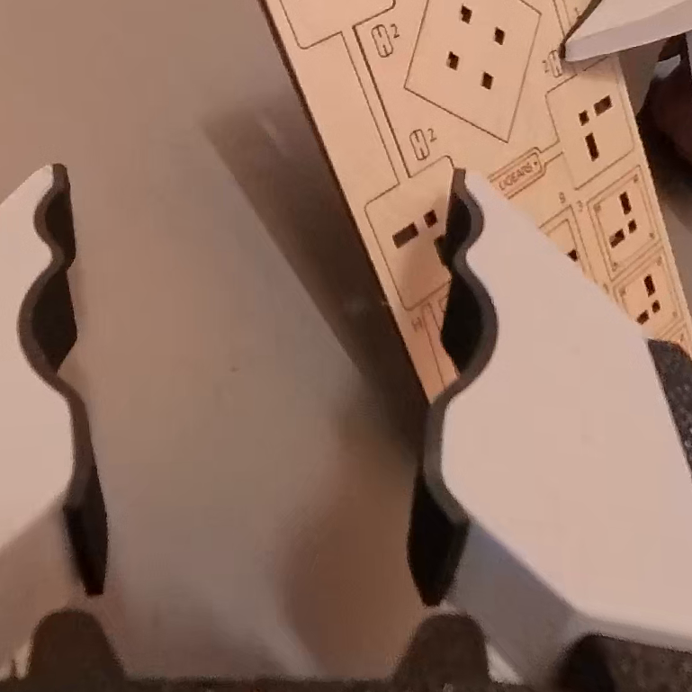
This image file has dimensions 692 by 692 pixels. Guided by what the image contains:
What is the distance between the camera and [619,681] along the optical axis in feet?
0.21

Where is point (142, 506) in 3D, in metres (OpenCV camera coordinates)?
(-0.043, 0.031, 0.151)

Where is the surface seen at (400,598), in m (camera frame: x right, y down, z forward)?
(0.010, 0.055, 0.177)

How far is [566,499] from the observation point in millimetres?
77

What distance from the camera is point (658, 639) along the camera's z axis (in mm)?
68

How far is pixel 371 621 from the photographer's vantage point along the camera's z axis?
0.17m

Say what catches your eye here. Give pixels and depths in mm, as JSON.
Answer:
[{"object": "sheet", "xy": [456, 37], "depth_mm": 152}]

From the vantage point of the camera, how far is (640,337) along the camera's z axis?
0.10m

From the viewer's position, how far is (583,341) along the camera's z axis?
9.6cm

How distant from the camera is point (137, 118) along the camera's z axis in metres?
0.17

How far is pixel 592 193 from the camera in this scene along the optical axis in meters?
0.19
